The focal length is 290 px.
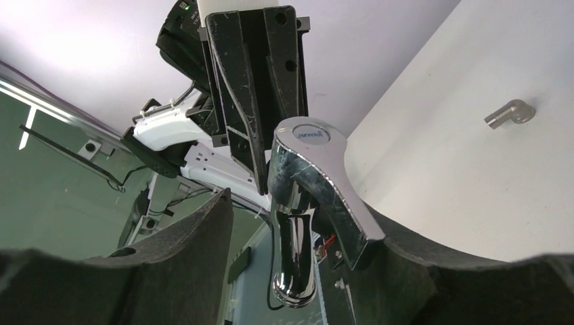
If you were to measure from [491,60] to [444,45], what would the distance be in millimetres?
165

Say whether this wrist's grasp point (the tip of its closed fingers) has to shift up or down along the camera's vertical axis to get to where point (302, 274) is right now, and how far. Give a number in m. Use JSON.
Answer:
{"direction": "down", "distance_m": 0.031}

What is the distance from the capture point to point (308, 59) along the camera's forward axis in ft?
2.493

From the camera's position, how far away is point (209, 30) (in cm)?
18.6

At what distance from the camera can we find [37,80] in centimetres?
75.8

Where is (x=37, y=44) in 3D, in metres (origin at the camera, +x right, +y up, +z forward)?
(-0.624, 0.293, 0.716)

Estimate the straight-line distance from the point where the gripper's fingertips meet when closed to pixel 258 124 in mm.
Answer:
47

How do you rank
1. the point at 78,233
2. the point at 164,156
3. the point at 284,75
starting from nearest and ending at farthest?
the point at 284,75, the point at 164,156, the point at 78,233

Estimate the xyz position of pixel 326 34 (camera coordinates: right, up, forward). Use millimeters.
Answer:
(94, 323, 737)

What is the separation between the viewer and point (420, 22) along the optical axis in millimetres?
723

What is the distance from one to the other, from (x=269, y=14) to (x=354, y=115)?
67.7 cm

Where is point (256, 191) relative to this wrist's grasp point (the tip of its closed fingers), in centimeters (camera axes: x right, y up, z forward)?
(-6.2, -4.0, 42.0)

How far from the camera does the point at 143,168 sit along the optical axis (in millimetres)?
869

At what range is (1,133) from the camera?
3.504 feet

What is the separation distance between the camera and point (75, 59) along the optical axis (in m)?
0.737

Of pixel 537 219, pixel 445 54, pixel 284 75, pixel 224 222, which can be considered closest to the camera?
pixel 224 222

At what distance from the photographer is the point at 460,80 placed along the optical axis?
51.9 centimetres

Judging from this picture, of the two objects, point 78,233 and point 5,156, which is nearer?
point 5,156

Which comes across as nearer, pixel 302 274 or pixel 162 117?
pixel 302 274

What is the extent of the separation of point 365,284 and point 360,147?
635 millimetres

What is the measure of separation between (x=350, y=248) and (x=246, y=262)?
0.928 m

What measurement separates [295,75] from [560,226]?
30.5 cm

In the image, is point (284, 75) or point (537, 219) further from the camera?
point (537, 219)

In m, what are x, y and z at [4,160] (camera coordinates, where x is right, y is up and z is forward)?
(-1.120, 0.007, 1.136)

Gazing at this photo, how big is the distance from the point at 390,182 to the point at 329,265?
7.83 inches

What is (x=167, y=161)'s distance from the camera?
0.525 metres

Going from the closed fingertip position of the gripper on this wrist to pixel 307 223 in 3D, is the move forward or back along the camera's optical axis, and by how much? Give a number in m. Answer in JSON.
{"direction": "back", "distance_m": 0.021}
